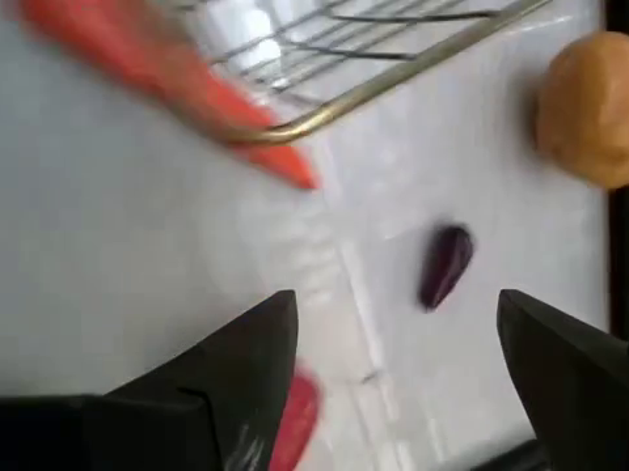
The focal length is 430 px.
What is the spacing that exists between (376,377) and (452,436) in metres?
0.09

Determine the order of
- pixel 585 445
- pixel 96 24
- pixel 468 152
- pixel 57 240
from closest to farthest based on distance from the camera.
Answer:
pixel 585 445
pixel 96 24
pixel 57 240
pixel 468 152

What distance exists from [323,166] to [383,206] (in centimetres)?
4.6

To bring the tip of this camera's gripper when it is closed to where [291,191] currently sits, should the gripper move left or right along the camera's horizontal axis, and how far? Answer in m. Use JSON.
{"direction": "left", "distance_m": 0.035}

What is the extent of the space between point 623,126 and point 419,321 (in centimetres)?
17.1

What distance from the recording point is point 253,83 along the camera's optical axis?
0.759 feet

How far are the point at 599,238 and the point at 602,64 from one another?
14.6 centimetres

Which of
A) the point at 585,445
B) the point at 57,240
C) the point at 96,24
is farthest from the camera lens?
the point at 57,240

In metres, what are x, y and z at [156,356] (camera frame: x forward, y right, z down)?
(0.250, -0.089, 0.069)

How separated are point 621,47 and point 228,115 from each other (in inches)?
8.60

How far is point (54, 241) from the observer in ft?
0.74

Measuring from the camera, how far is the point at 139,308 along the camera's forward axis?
243 mm

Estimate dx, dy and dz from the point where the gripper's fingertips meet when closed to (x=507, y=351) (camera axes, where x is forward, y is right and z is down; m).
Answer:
(-0.012, 0.023, 0.008)

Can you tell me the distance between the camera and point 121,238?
0.23 m

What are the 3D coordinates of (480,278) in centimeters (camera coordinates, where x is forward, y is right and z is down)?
(29.0, 11.8, 3.0)

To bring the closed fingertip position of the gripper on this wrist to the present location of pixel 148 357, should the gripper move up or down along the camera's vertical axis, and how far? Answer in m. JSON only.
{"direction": "down", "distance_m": 0.050}

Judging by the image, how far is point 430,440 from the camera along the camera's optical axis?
12.21 inches

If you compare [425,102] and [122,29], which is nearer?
[122,29]

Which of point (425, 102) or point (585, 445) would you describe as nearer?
point (585, 445)

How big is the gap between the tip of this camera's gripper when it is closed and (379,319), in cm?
17.7

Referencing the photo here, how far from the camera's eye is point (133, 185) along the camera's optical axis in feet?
0.75

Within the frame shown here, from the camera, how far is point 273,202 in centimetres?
24.7

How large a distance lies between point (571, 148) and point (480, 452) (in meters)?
0.24

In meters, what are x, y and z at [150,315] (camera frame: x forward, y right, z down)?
(0.245, -0.090, 0.045)

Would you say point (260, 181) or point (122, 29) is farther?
point (260, 181)

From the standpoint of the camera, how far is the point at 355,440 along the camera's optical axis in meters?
0.29

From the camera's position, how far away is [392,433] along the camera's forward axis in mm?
301
